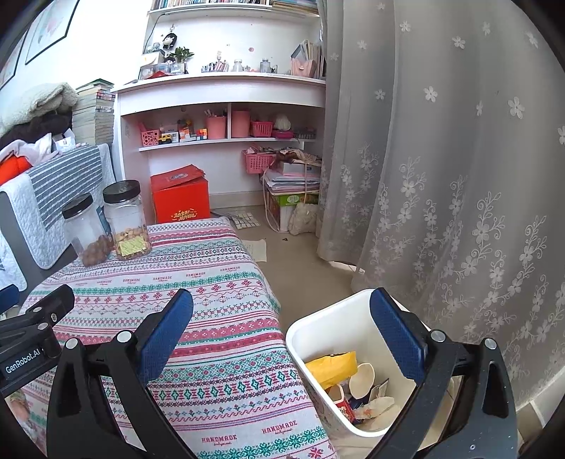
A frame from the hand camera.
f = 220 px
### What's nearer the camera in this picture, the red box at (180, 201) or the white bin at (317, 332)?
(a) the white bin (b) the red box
a

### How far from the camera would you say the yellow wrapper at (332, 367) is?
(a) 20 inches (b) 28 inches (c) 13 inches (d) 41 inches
c

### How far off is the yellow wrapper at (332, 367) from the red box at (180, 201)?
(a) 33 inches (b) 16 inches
a

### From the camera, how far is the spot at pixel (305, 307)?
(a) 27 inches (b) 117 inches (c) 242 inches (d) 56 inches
a

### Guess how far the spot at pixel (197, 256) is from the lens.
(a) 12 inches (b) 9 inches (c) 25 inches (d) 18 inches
d

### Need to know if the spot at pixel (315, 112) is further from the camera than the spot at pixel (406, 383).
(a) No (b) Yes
b

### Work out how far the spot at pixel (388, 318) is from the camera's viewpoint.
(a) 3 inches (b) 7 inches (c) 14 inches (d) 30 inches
a

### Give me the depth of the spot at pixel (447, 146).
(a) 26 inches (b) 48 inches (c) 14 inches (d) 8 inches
c

